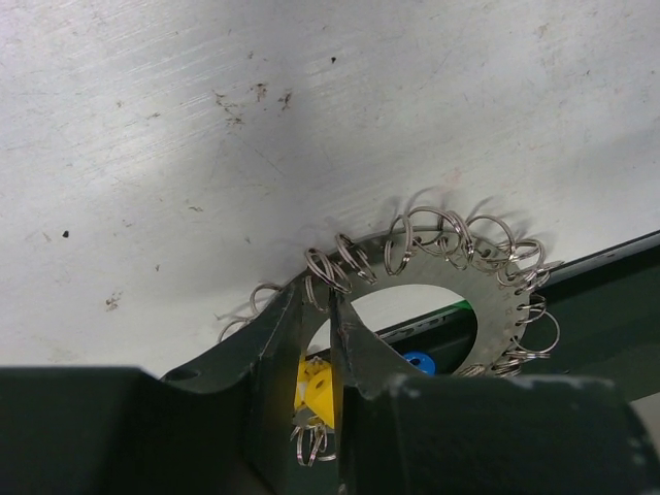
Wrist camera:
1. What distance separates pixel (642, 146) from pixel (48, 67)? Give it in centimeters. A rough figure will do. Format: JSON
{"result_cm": 20}
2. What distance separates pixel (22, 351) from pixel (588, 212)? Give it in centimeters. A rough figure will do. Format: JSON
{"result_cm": 24}
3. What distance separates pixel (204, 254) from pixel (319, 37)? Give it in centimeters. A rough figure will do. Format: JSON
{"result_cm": 8}
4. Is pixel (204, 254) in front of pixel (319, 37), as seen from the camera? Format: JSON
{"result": false}
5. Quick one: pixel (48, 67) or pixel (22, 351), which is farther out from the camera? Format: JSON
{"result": "pixel (22, 351)"}
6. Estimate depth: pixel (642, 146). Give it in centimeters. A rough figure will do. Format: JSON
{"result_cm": 16}
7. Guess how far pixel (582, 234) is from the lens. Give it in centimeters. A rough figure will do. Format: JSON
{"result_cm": 18}
